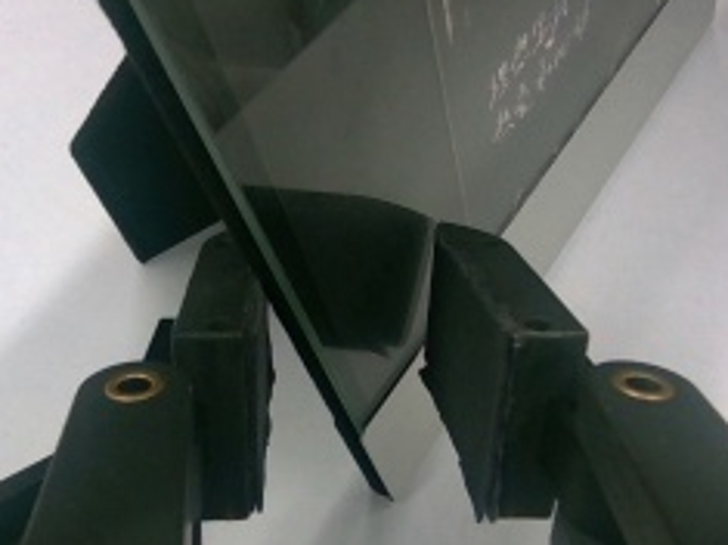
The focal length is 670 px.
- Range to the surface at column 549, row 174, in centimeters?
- 13.1 centimeters.
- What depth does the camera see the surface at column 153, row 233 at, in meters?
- 0.160 meters.
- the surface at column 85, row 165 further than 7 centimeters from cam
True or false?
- True.
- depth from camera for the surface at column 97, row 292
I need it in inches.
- 6.2 inches.
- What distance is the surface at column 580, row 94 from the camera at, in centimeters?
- 13.0 centimeters.
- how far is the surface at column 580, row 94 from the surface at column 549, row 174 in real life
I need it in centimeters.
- 1.6 centimeters.
